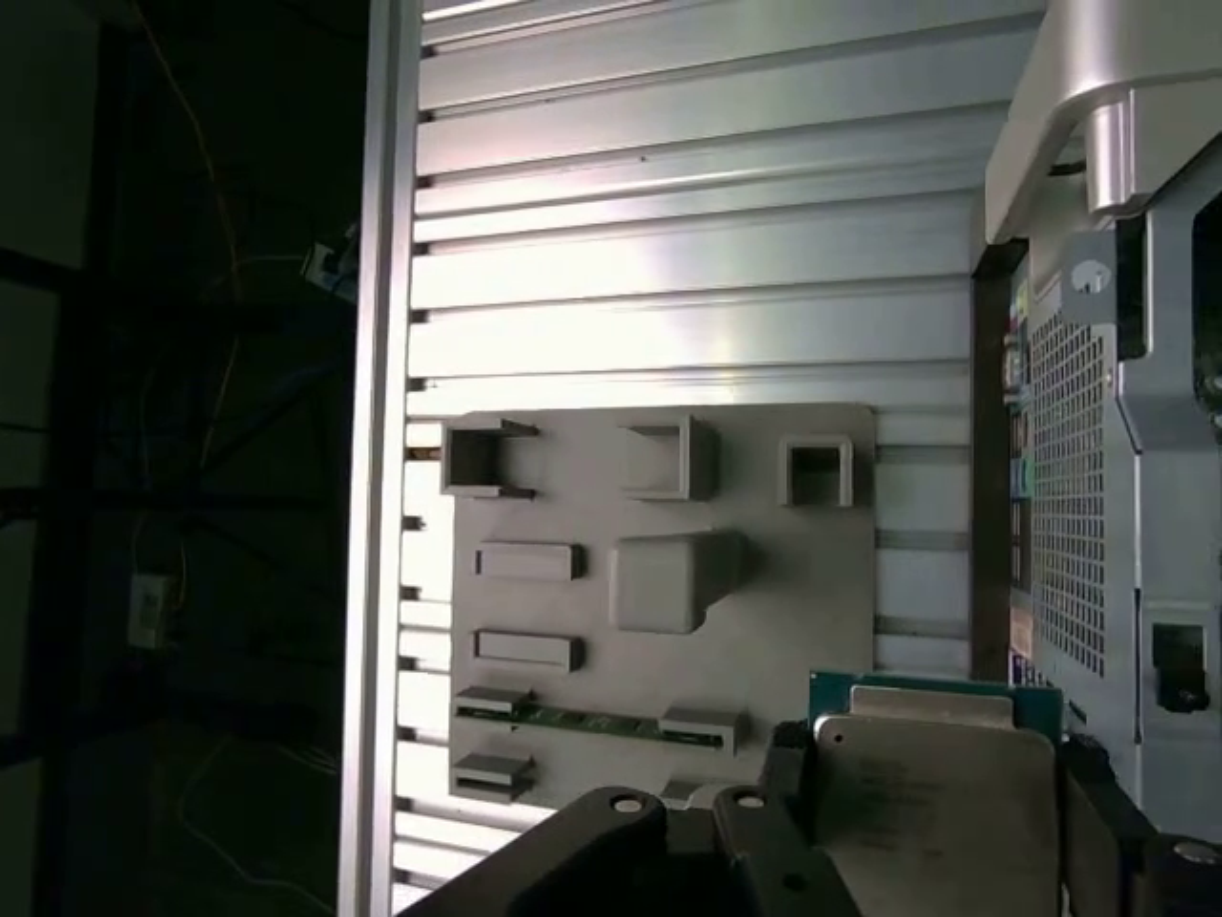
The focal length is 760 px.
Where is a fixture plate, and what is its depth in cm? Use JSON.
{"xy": [650, 575], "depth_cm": 22.4}
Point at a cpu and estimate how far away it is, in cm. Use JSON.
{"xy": [936, 828], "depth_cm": 13.7}
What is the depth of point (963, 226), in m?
0.321
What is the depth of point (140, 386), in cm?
155.5
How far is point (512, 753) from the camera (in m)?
0.366
